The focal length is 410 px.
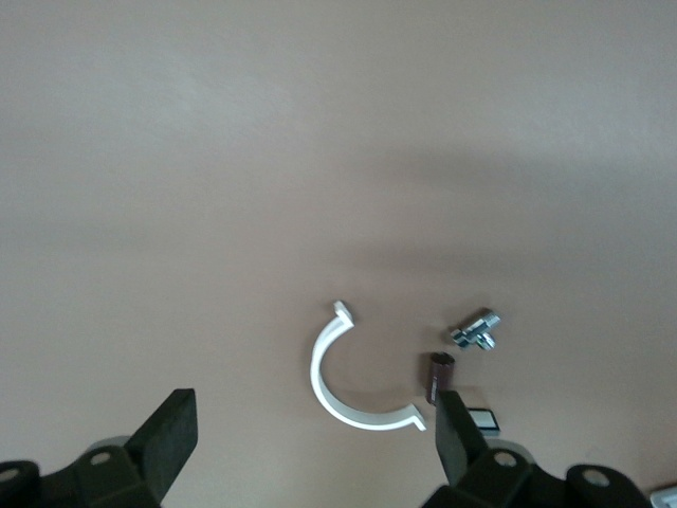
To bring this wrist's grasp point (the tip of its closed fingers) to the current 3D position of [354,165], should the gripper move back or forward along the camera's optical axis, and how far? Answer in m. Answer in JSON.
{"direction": "forward", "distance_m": 0.278}

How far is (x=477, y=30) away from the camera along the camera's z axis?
1.325 feet

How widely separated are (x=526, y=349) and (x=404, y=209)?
239 mm

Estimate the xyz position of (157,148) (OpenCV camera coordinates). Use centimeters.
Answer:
(-19.8, -11.8, 43.7)

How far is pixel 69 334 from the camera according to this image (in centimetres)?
50.2

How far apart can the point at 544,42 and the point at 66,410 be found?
71.3 centimetres

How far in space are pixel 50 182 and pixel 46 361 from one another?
0.753 feet

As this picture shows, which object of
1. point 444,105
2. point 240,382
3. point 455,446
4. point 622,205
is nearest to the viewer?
point 455,446

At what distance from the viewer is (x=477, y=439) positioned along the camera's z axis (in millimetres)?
118

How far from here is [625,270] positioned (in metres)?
0.479

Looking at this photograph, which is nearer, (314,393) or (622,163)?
(622,163)

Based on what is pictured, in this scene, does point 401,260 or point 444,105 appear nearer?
point 444,105

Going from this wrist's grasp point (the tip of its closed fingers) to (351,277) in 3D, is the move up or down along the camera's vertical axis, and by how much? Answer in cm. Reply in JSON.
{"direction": "up", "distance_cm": 4.0}

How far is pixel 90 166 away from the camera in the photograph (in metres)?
0.442

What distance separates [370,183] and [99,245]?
31.7 cm

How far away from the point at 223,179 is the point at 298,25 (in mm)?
173

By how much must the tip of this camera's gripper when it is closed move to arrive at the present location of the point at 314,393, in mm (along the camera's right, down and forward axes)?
(-25, 111, 363)

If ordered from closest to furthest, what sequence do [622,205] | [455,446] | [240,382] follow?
[455,446] < [622,205] < [240,382]

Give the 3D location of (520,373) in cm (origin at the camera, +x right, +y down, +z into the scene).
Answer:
(22.8, 14.6, 51.9)

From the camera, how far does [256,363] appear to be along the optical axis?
51.4 centimetres

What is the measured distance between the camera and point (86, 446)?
55.1cm

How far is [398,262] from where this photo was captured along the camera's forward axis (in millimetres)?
475

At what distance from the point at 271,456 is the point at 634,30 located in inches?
25.49

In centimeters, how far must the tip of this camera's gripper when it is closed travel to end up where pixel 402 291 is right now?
33.2

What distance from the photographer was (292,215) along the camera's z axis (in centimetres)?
45.8

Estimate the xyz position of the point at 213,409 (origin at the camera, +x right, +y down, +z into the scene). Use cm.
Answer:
(-16.8, 19.7, 53.4)
